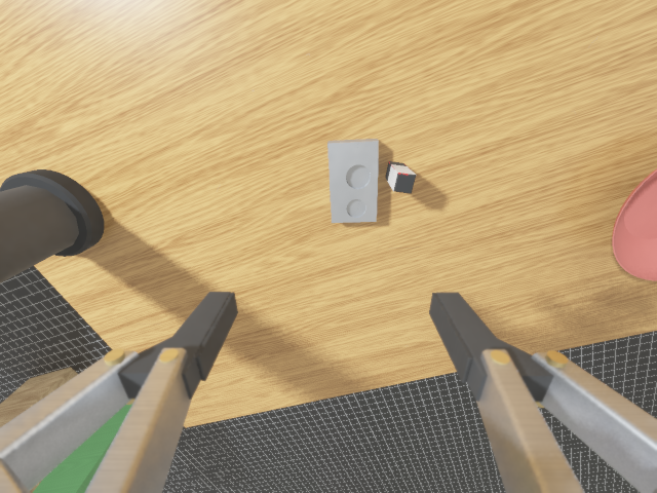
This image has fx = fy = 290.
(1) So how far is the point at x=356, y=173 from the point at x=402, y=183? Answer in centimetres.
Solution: 5 centimeters
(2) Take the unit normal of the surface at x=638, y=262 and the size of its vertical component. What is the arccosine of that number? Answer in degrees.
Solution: 43 deg
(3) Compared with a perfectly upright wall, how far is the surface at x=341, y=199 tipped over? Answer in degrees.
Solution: 89 deg
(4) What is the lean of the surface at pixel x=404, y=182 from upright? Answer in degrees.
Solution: 90 deg
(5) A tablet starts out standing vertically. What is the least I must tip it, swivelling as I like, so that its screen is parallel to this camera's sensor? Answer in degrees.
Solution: 63 deg
